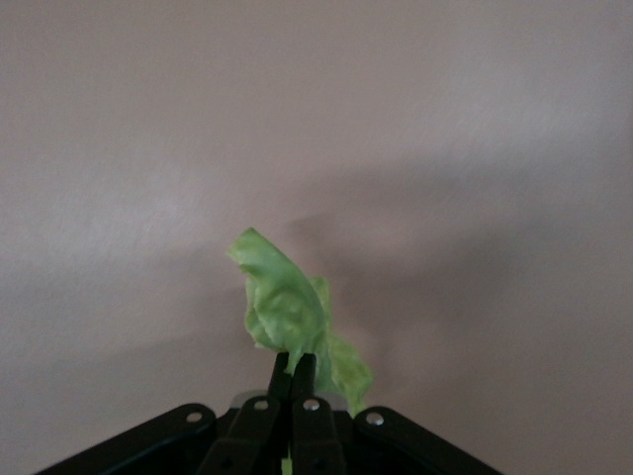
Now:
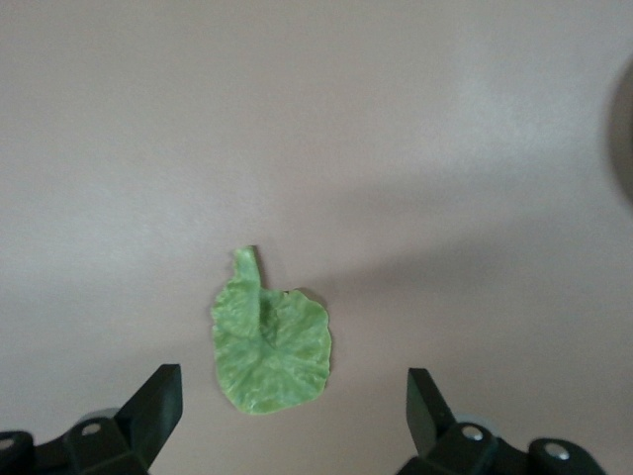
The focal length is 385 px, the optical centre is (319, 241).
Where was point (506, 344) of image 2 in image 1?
[481, 410]
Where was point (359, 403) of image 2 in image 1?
out of view
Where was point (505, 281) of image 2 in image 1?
[483, 331]
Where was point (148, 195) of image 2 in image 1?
[17, 205]
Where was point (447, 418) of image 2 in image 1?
on the gripper
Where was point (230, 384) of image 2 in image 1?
hidden
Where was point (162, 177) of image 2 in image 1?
[37, 182]
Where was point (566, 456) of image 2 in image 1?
on the gripper
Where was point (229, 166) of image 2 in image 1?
[129, 172]
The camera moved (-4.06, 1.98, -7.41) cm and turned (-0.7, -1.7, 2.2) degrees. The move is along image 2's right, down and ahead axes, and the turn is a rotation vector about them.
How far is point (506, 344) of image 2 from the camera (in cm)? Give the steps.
Match in image 1: (481, 410)
Lens distortion: small
Corrected for the turn = (481, 410) rotated by (0.7, 1.7, -2.2) degrees = (500, 400)
Disparity in y = 400 - 344 = 56 px
Pixels from centre = 400 - 241 = 159 px
Depth = (focal length * move down - pixels from centre * move ahead) / disparity = (385 * 1.98 - 159 * (-7.41)) / 56 = (762.3 - (-1178.19)) / 56 = 1940.49 / 56 = 34.7 cm
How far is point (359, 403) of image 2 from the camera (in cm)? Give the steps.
Match in image 1: out of view, so can't triangulate
Depth by eye ≈ 33.9 cm
